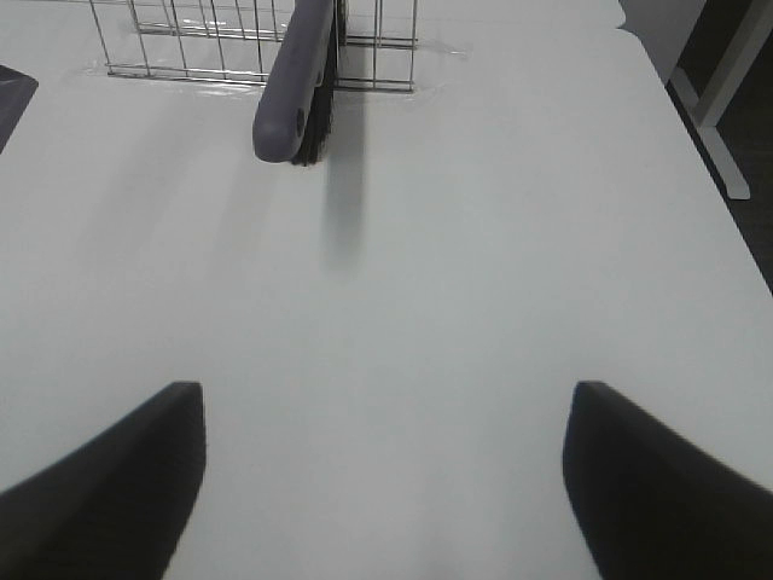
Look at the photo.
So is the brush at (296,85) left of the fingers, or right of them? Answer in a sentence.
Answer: With respect to the fingers, the brush at (296,85) is located on the left.
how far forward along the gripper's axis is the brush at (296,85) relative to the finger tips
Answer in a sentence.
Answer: In the gripper's forward direction, the gap from the tips to the brush at (296,85) measures 29.2 centimetres.
